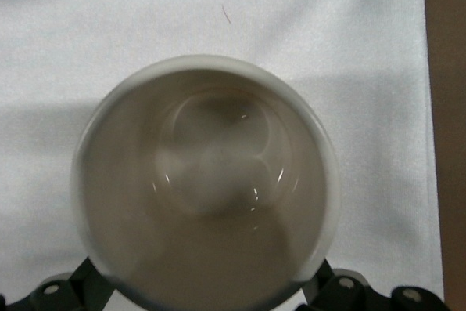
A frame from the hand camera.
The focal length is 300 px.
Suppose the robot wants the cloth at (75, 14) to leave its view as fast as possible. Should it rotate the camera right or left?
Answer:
Right.
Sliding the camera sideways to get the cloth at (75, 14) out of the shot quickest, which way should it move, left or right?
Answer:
Right.
